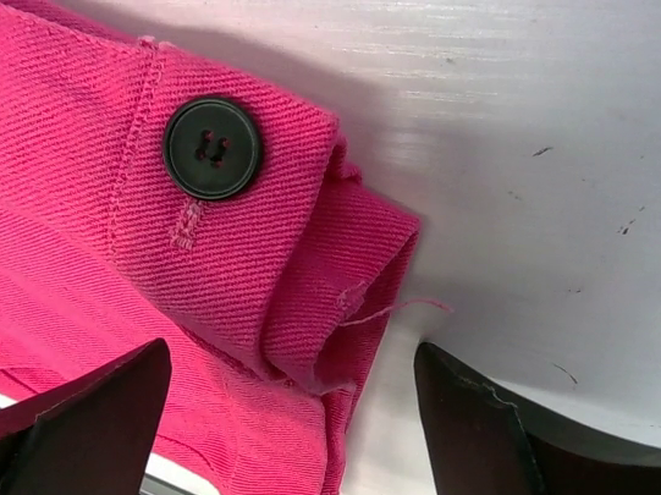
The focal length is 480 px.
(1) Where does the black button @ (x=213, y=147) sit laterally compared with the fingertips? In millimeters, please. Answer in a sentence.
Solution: The side-to-side move that centers the gripper on the black button @ (x=213, y=147) is 13 mm to the left.
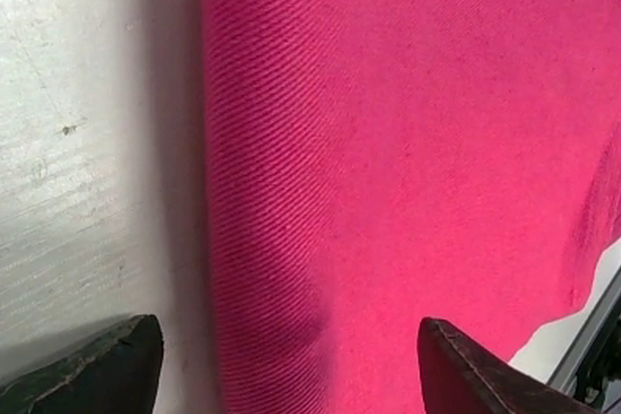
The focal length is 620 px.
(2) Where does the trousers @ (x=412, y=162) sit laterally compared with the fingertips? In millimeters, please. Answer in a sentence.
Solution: The side-to-side move that centers the gripper on the trousers @ (x=412, y=162) is 39 mm to the right.
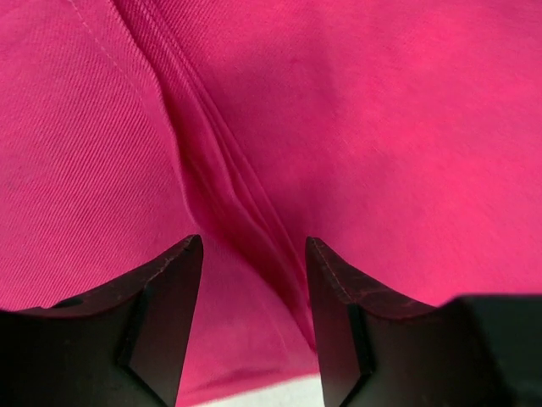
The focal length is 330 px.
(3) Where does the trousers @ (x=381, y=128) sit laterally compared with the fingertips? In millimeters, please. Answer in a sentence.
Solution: The side-to-side move that centers the gripper on the trousers @ (x=381, y=128) is 54 mm to the right.
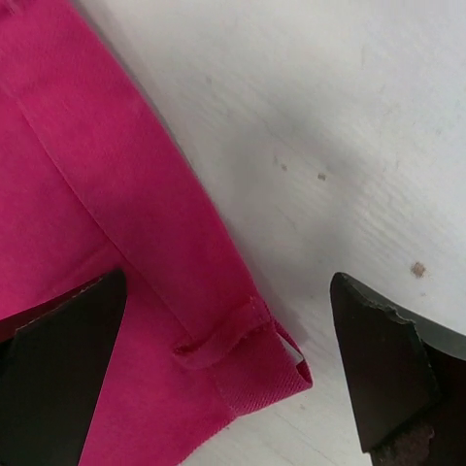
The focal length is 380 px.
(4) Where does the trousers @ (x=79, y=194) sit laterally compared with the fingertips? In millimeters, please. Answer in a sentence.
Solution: The side-to-side move that centers the gripper on the trousers @ (x=79, y=194) is 54 mm to the left.
